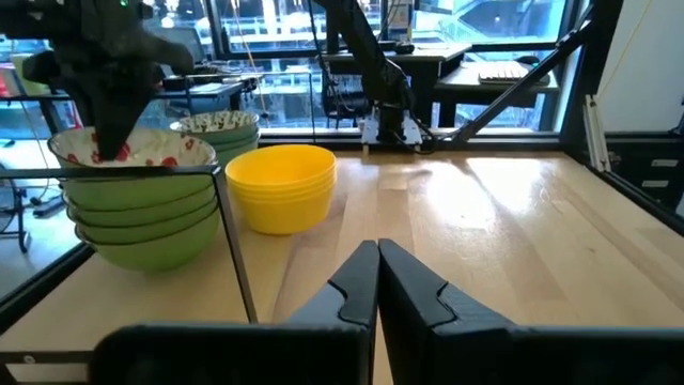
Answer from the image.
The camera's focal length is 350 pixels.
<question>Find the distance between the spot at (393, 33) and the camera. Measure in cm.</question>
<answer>Approximately 142.7 centimeters.</answer>
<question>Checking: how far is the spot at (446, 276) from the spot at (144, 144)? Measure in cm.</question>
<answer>Approximately 33.5 centimeters.</answer>
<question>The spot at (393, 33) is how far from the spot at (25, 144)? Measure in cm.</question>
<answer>Approximately 337.3 centimeters.</answer>
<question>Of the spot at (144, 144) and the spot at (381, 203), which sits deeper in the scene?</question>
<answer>The spot at (381, 203).</answer>
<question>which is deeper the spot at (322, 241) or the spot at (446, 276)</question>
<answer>The spot at (322, 241).</answer>
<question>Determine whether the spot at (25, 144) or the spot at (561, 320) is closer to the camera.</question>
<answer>The spot at (561, 320).</answer>
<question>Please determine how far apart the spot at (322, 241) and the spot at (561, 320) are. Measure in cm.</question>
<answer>Approximately 25.9 centimeters.</answer>
